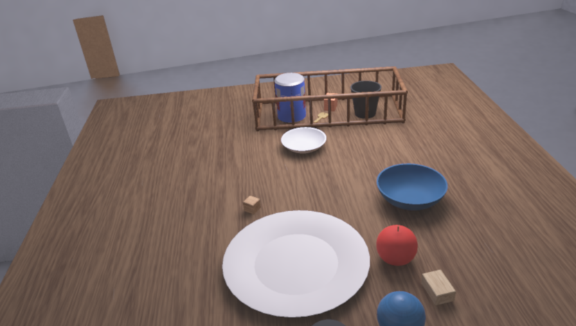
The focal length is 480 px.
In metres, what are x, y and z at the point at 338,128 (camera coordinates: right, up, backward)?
(0.126, 0.086, -1.188)

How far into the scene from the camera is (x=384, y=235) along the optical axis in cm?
77.5

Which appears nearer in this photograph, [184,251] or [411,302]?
[411,302]

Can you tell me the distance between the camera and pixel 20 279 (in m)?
0.824

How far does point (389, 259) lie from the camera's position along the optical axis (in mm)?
769

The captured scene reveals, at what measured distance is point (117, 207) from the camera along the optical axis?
38.43 inches

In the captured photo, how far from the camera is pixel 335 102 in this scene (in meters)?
1.263

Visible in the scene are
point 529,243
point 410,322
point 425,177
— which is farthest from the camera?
point 425,177

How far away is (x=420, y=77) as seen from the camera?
140.8 centimetres

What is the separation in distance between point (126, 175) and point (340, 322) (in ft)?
2.032

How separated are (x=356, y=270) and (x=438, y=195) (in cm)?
25.1

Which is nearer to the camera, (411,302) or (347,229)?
(411,302)

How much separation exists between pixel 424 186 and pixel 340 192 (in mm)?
166

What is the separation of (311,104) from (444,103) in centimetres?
37.1

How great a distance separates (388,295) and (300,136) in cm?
55.3

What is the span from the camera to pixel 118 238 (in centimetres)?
89.7

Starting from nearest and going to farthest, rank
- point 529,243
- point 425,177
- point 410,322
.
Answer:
point 410,322 < point 529,243 < point 425,177

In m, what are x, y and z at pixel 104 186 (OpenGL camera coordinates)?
(-0.398, -0.051, -1.043)

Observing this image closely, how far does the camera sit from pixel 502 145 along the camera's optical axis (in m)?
1.074

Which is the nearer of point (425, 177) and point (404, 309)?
point (404, 309)

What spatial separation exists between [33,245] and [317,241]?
0.531 metres

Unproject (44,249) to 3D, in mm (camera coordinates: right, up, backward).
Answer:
(-449, -160, -885)

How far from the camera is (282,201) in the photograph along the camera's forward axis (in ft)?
3.146
